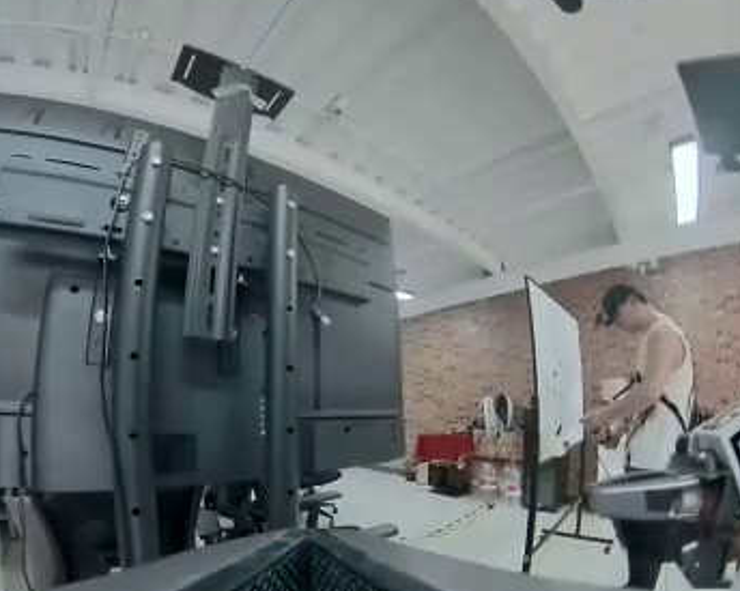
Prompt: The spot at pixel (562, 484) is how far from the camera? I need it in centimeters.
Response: Its depth is about 281.5 centimeters.

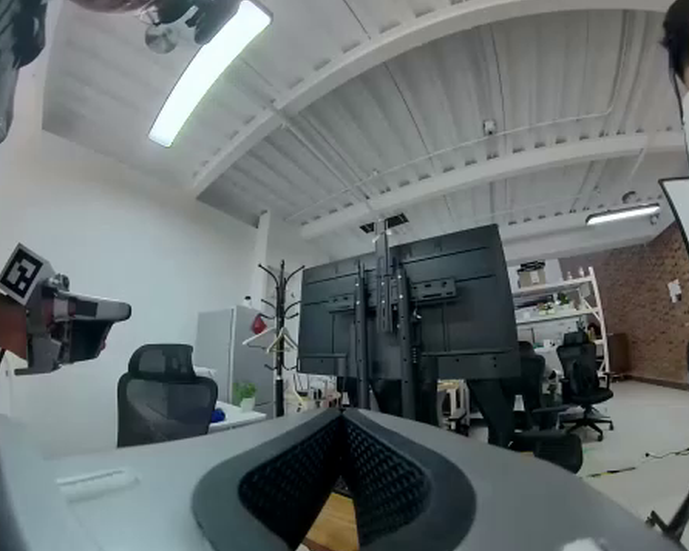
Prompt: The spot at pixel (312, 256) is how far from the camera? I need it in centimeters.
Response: Its depth is about 333.3 centimeters.

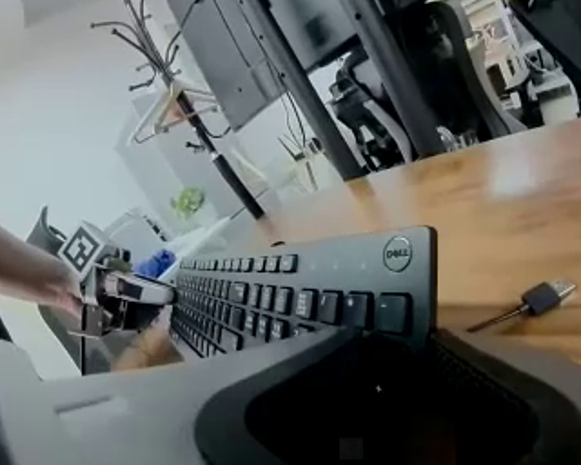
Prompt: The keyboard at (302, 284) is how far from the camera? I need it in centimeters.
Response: Its depth is about 14.1 centimeters.

